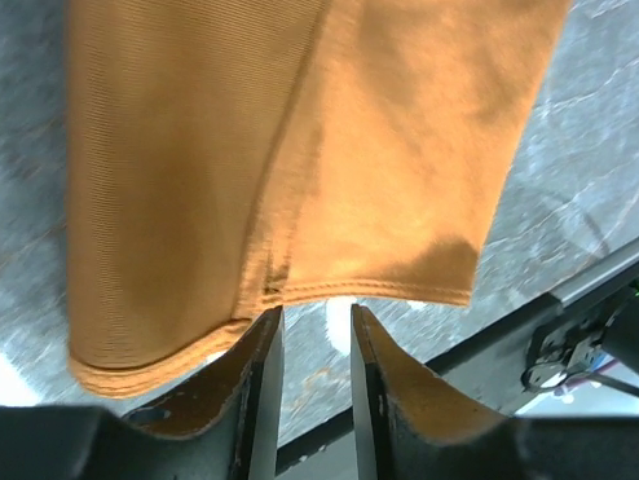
The nearer to the camera, of the point at 305,327 and the napkin @ 290,111, is the napkin @ 290,111.
The nearer to the camera, of the point at 400,220 and the point at 203,120, is the point at 203,120.
The nearer to the camera, of the point at 496,163 and the point at 51,115, is the point at 51,115.
The nearer to the camera, of the point at 409,357 and the point at 205,186, is the point at 409,357.
